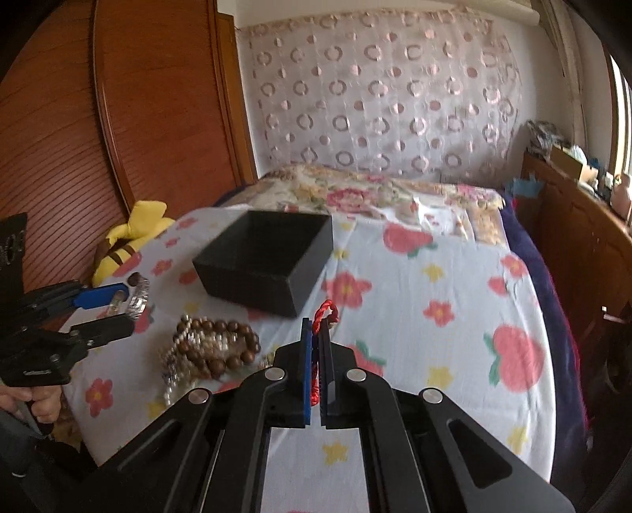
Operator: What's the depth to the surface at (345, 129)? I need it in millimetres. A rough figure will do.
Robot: ~1792 mm
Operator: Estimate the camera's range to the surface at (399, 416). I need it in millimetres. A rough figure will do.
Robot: ~56 mm
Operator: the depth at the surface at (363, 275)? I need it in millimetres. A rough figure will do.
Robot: ~290 mm
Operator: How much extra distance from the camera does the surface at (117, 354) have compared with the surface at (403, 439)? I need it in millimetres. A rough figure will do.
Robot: ~169 mm
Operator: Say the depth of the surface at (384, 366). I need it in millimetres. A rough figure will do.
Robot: ~195 mm
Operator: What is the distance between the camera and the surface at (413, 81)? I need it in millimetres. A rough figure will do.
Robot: ~1330 mm
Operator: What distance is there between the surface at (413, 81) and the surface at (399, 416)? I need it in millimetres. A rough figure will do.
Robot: ~2052 mm
